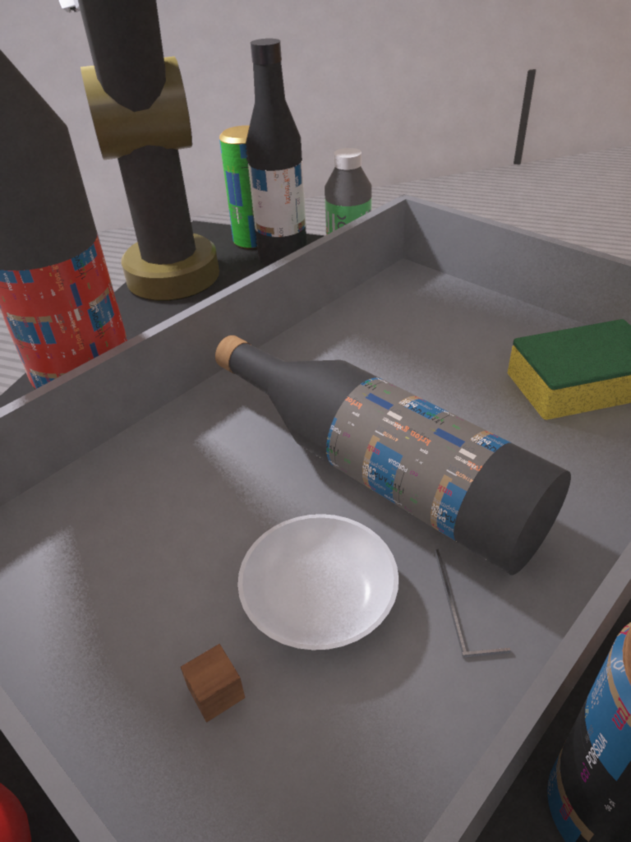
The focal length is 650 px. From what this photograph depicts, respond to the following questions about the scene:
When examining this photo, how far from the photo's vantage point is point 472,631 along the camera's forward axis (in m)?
0.402

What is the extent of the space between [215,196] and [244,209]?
222.6cm

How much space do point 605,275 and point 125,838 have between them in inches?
22.82

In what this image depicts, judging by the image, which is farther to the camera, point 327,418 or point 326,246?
point 326,246

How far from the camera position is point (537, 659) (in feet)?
1.268

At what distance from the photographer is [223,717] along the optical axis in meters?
0.369

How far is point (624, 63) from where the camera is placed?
300.6 cm

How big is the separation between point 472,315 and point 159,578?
41.4cm

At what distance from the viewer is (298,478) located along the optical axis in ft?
1.665

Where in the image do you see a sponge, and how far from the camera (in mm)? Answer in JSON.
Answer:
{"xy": [574, 368], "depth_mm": 534}

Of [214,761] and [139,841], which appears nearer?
[139,841]

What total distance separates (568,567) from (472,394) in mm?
189

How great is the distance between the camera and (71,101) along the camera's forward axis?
2461 mm

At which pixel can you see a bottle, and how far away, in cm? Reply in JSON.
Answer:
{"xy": [274, 159], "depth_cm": 68.8}

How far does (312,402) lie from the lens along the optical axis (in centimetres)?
47.5

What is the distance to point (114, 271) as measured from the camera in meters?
2.517

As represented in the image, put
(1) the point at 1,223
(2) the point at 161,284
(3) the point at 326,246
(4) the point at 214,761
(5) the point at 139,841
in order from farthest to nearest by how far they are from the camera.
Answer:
(2) the point at 161,284 > (3) the point at 326,246 > (1) the point at 1,223 > (4) the point at 214,761 > (5) the point at 139,841

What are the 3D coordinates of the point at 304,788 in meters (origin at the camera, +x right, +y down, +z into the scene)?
(-0.006, 0.192, 0.339)

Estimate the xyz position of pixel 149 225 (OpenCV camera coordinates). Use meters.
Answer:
(-0.176, -0.207, 0.687)
